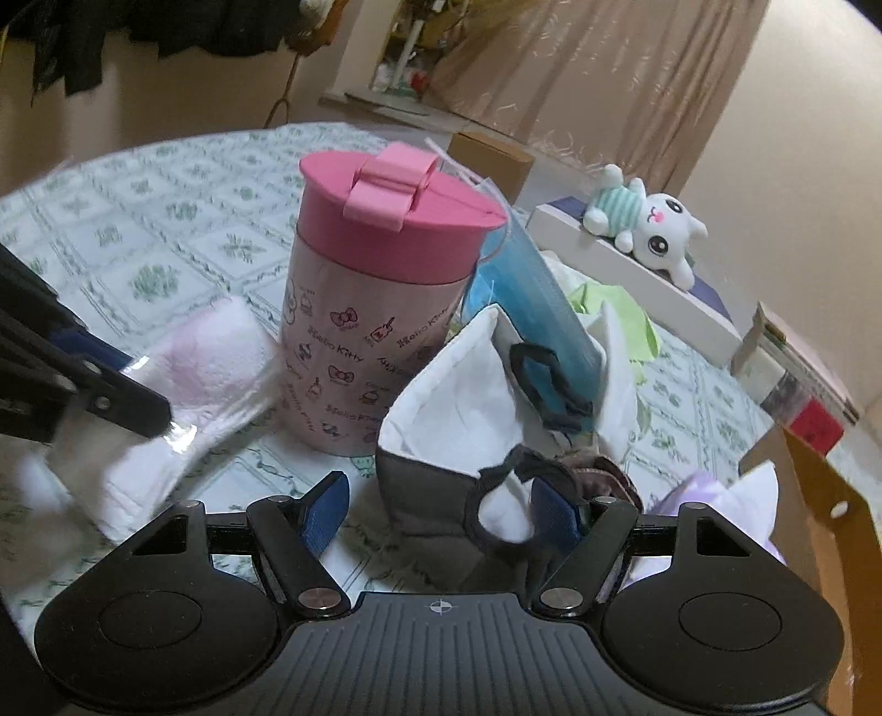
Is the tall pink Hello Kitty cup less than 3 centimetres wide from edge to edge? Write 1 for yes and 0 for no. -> 0
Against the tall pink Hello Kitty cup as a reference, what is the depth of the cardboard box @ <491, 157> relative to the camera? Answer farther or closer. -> farther
